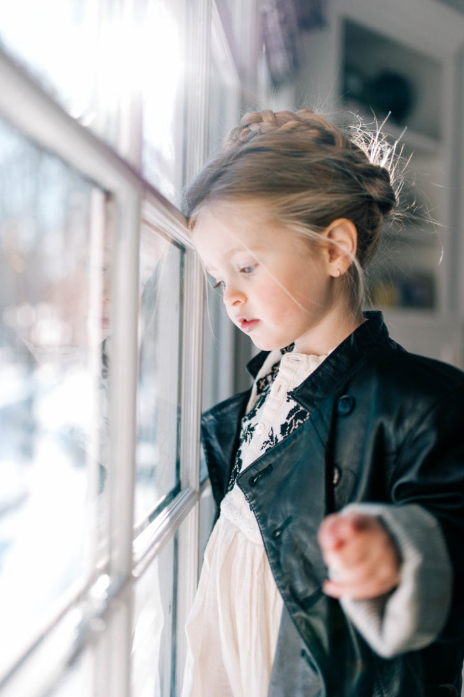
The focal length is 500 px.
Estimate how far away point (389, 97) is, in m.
2.484
